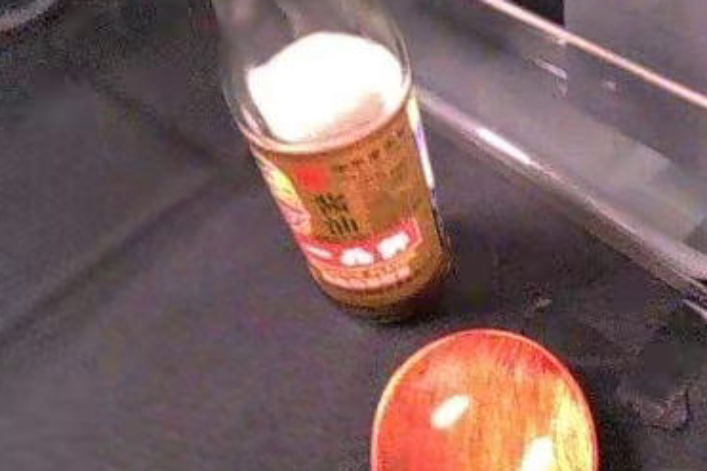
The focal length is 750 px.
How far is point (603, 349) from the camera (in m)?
0.248
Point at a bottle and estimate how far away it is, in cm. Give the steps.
Location: (315, 69)
Edge pixels: (226, 52), (377, 6)
Apparent size = sqrt((377 - 226)^2 + (52 - 6)^2) = 158 px
True size: about 3.8 cm
Distance from the camera = focal length * true size / apparent size = 750 * 3.8 / 158 = 18.0 cm
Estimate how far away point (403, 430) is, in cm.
21.3
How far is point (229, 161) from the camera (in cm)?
32.0
